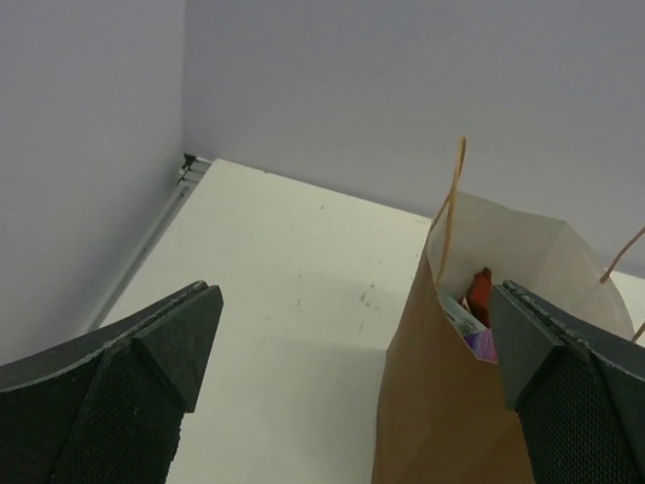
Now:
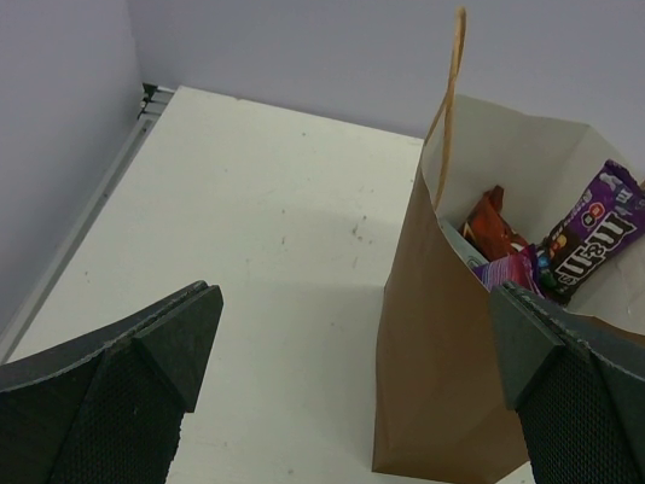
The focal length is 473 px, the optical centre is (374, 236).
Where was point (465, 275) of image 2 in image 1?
[458, 343]
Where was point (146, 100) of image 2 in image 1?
[186, 169]
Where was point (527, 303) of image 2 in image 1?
on the gripper
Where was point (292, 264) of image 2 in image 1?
[306, 324]
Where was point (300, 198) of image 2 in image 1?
[315, 265]
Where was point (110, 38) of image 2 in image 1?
[165, 117]
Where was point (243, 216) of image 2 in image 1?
[264, 278]
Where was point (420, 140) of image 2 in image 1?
[426, 220]
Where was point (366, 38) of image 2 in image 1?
[383, 129]
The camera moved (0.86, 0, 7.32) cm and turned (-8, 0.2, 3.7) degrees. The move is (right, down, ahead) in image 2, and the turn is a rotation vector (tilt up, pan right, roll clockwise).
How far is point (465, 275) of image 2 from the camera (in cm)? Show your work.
In image 1: (458, 343)
Lens distortion: small
Without the rotation = (458, 343) rotated by (8, -0.2, -3.7) degrees = (459, 270)
Disparity in x = 459 − 465 = -6 px, too small to triangulate
Depth by eye ≈ 24.5 cm
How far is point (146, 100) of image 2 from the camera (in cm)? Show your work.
In image 1: (186, 169)
Lens distortion: small
Without the rotation = (186, 169) rotated by (8, -0.2, -3.7) degrees = (172, 113)
Disparity in x = 172 − 146 = 26 px
Pixels from centre = 172 − 374 = -202 px
Depth = (focal length × move right − pixels from centre × move ahead) ÷ disparity = (473 × 0.86 − (-202) × 7.32) ÷ 26 = (406.78 − (-1478.64)) ÷ 26 = 1885.42 ÷ 26 = 72.5 cm
